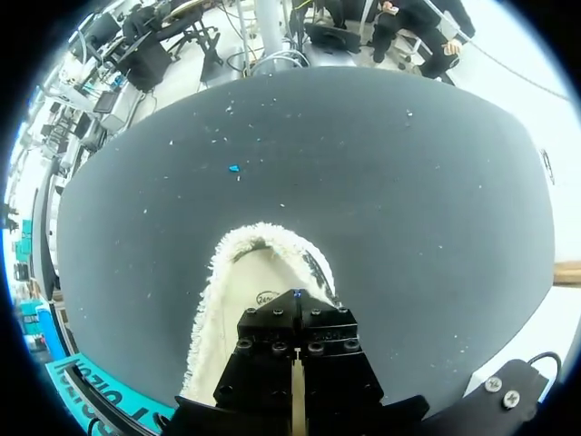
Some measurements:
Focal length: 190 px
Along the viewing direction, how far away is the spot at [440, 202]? 13.5 centimetres
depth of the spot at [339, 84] 15.0 centimetres
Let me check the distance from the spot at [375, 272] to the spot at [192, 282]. 14.5 centimetres
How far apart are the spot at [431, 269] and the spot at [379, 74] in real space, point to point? 21.1 centimetres
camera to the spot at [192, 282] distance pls 13.4 centimetres
